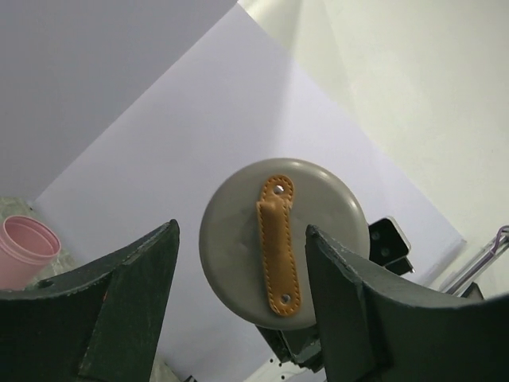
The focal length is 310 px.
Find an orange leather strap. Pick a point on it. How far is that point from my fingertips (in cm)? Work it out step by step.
Where the fingertips would meet: pixel (241, 230), depth ≈ 14.9 cm
Orange leather strap: pixel (279, 247), depth ≈ 17.3 cm
Ahead = object depth - fingertip depth = 17.3 - 14.9 = 2.4 cm
Right of the fingertips ≈ 2.0 cm
Down from the fingertips ≈ 1.3 cm
Straight-line distance = sqrt(ahead^2 + right^2 + down^2) = sqrt(2.4^2 + 2.0^2 + 1.3^2) = 3.4 cm
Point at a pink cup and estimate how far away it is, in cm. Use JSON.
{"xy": [25, 251], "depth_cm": 52.4}
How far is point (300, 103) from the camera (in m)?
0.948
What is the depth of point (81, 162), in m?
0.956
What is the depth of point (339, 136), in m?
0.941
